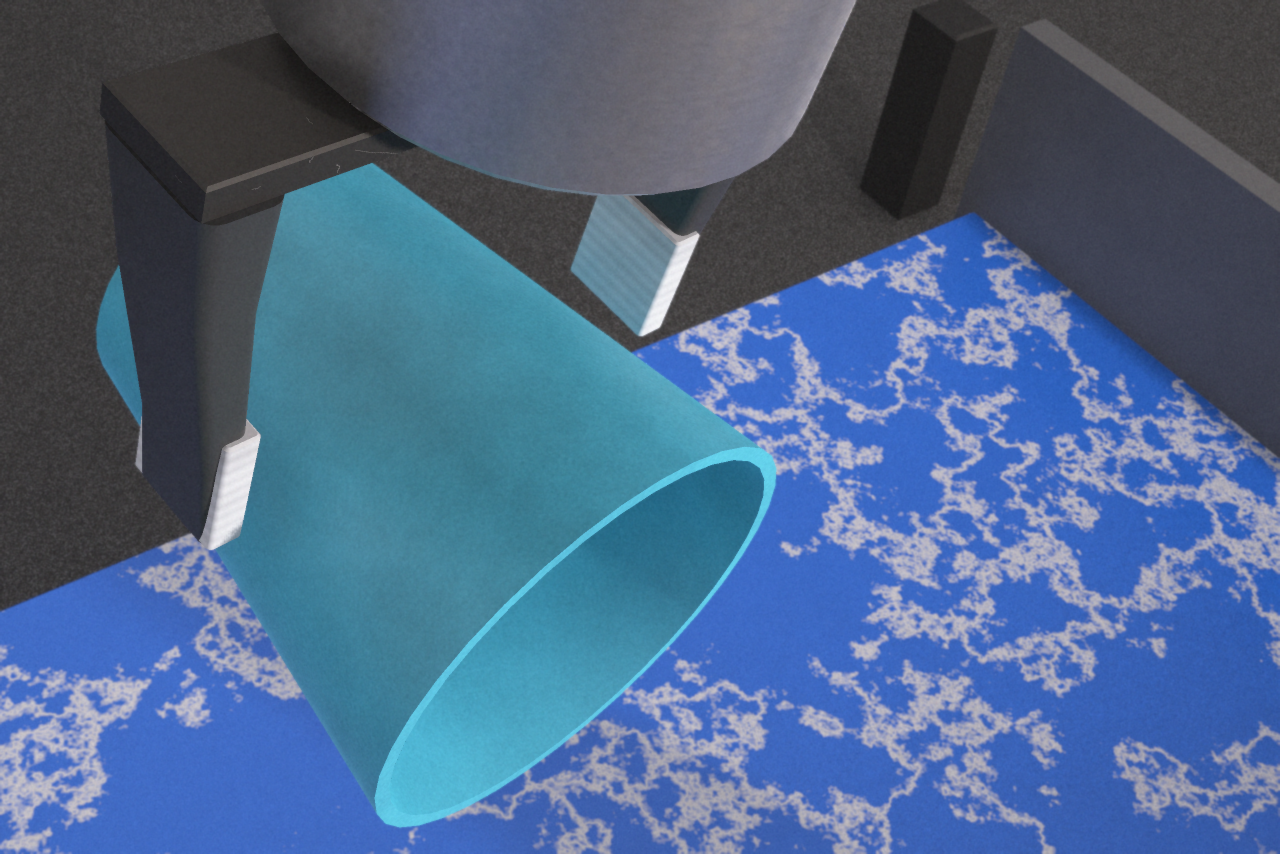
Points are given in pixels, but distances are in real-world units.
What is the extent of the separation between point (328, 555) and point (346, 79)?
0.286 feet

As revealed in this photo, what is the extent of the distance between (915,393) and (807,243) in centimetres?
111.1

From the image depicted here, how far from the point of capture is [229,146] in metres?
0.212

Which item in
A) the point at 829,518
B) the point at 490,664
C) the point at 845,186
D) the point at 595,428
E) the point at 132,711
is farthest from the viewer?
the point at 845,186

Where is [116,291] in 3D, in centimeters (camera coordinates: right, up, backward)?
(-9.3, 2.4, -30.8)

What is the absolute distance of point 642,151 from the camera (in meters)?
0.219

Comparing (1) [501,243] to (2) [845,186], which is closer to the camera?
(1) [501,243]

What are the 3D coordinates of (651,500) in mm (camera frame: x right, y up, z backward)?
(2, -14, -338)

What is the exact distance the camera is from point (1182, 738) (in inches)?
30.08

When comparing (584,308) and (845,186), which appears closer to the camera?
(584,308)

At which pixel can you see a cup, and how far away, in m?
(459,496), 0.268 m

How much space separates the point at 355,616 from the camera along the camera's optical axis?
0.272m

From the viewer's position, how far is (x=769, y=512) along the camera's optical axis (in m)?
0.823

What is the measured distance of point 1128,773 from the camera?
0.746 m

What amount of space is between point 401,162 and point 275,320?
1.732 meters

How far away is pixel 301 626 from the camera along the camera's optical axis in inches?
11.11

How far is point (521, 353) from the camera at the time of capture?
11.21 inches

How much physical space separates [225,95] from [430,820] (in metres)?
0.148
